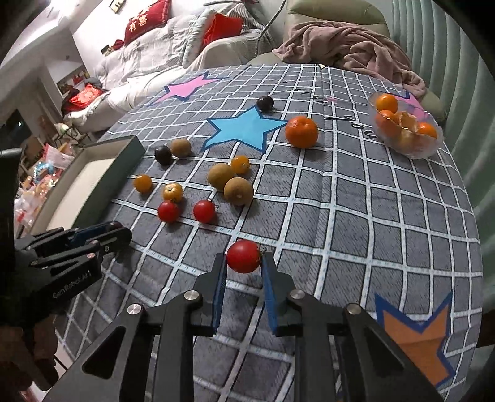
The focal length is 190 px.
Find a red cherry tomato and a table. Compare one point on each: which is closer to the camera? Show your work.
Red cherry tomato: at (243, 257), depth ≈ 11.3 cm
Table: at (371, 216), depth ≈ 14.6 cm
Comparison: 11.3 < 14.6
Closer: red cherry tomato
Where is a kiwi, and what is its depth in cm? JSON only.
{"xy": [181, 147], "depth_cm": 22.4}
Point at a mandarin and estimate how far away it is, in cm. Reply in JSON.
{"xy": [301, 131], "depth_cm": 18.8}
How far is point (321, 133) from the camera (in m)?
0.219
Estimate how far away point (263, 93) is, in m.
0.313
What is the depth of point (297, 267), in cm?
13.6
